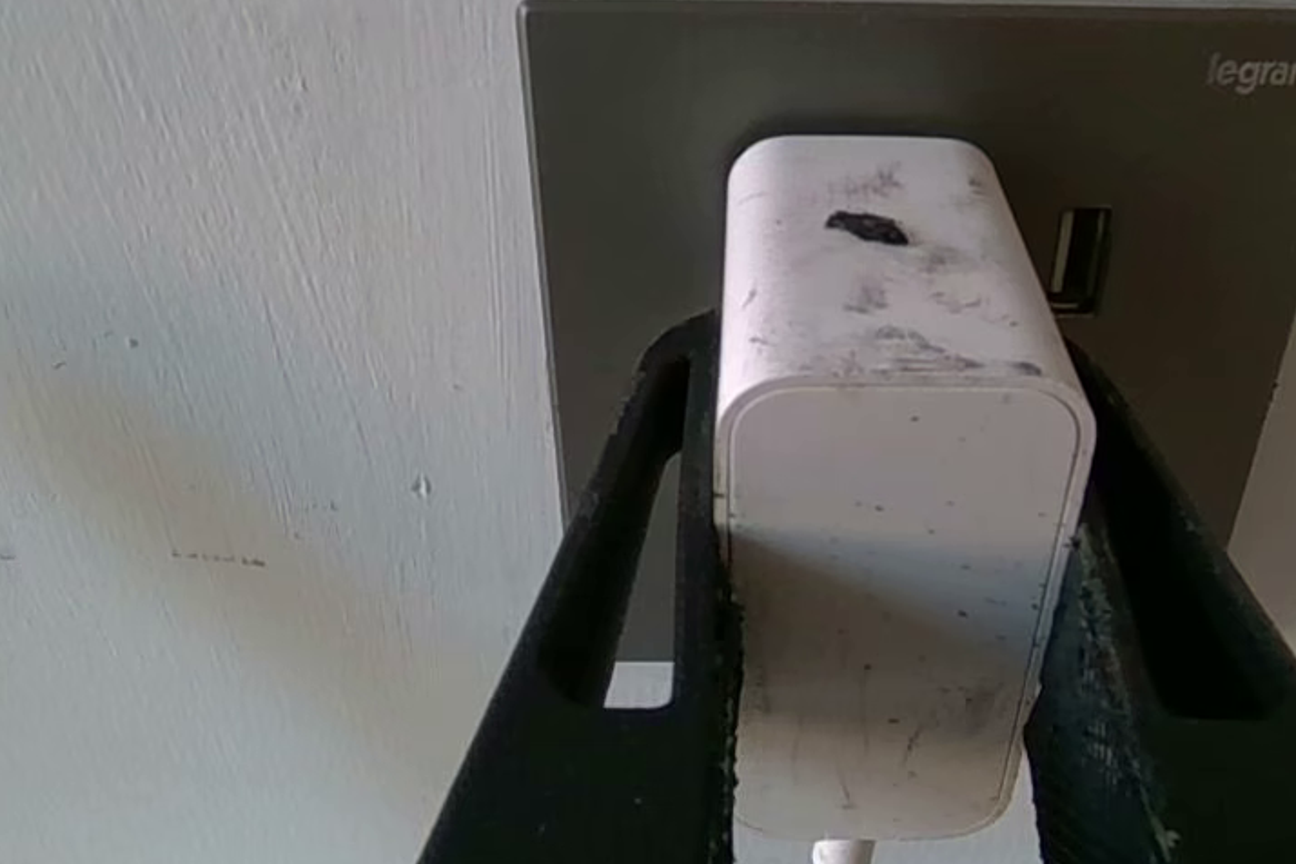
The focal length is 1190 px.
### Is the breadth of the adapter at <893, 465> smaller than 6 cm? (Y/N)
Y

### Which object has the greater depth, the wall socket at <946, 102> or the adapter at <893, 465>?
The more distant is the wall socket.

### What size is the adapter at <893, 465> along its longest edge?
It's about 7.1 cm long.

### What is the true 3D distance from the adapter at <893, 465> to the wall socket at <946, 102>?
The distance is about 4.9 cm.

